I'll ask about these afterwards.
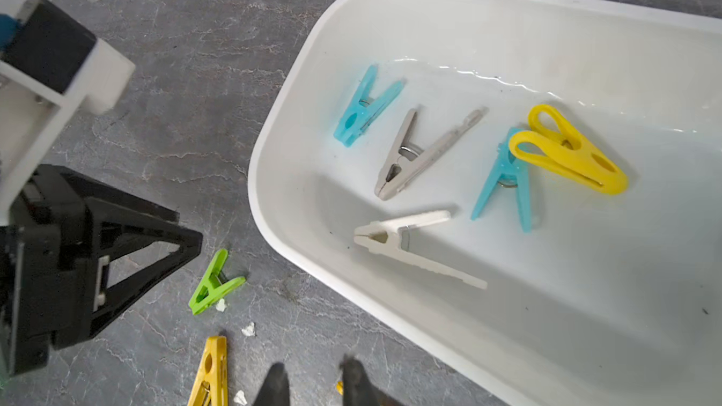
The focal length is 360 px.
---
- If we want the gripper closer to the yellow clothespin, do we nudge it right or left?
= right
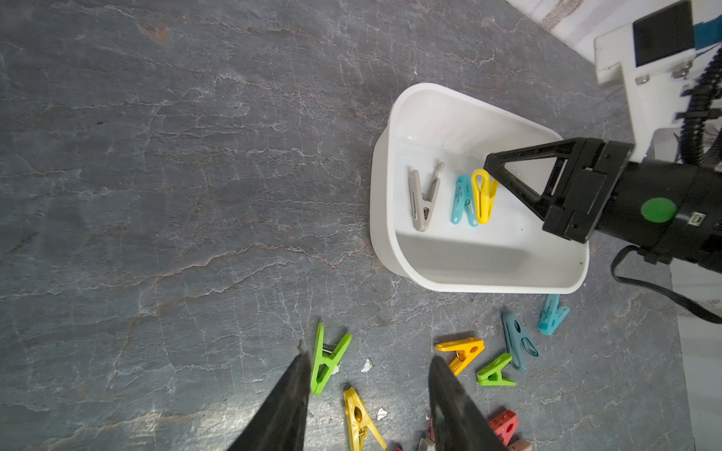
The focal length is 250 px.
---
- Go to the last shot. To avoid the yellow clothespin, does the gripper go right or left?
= left
